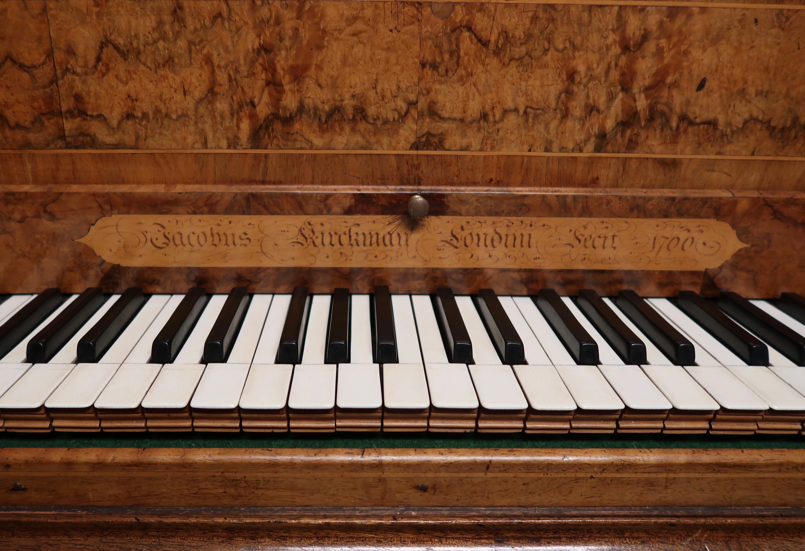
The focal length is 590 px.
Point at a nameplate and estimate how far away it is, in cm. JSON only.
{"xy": [420, 243], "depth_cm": 39.5}
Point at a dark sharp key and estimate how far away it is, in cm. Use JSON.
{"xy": [724, 329], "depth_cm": 36.6}
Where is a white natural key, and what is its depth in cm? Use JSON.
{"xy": [137, 365], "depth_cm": 31.8}
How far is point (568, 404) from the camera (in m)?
0.298
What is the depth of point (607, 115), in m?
0.386
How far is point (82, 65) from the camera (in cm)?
36.4
